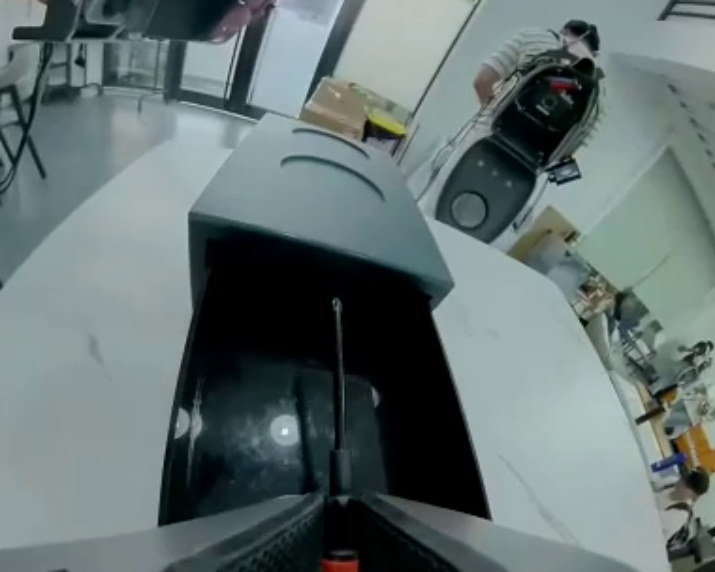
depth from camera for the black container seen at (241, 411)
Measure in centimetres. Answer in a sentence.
I'd estimate 14.0 cm.

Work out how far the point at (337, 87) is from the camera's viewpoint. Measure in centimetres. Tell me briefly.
Maybe 243.3 cm.

